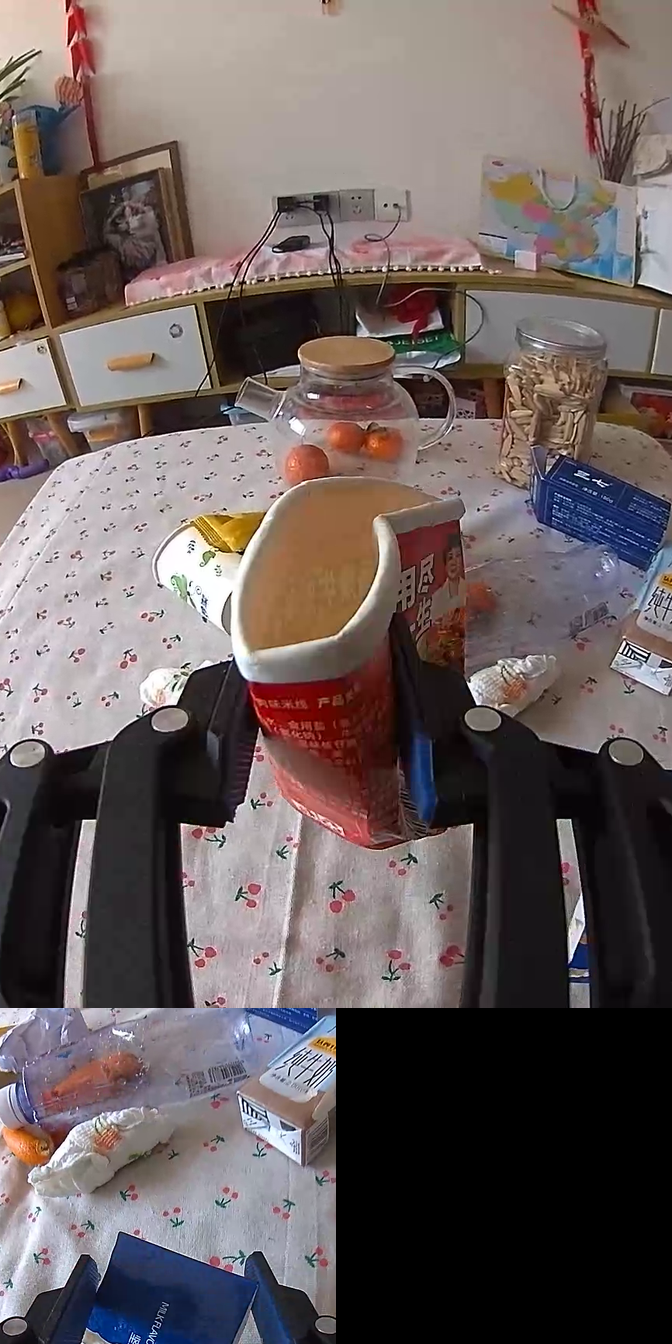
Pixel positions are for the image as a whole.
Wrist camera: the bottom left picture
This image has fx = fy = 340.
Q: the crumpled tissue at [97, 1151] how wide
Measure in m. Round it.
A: 0.04 meters
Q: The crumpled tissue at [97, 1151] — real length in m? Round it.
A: 0.09 meters
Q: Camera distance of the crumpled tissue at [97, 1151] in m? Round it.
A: 0.20 meters
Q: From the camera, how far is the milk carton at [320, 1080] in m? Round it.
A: 0.18 meters
